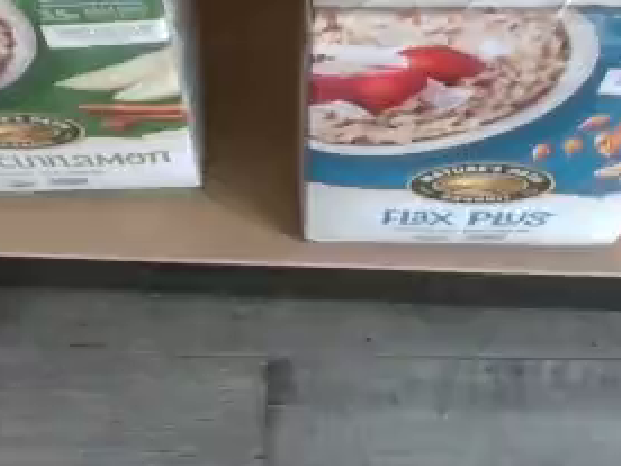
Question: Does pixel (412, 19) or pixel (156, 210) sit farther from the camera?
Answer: Pixel (156, 210).

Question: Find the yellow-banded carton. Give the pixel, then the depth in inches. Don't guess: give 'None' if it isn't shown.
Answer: None

